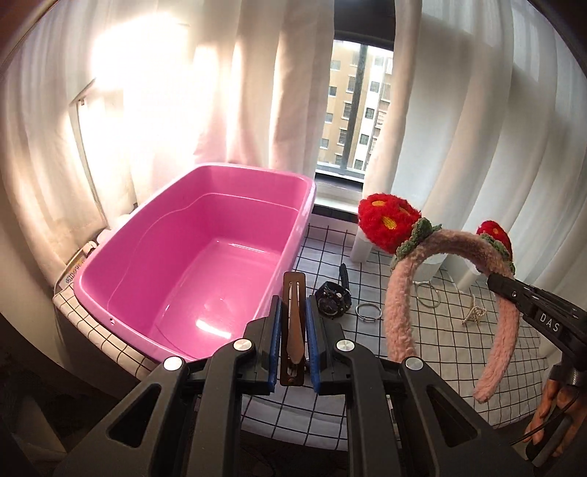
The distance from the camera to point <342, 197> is 54 centimetres.
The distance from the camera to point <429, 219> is 38 centimetres.
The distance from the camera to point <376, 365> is 6 centimetres.
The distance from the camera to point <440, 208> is 35 centimetres.
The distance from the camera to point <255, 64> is 28 centimetres.
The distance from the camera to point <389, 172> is 35 centimetres.
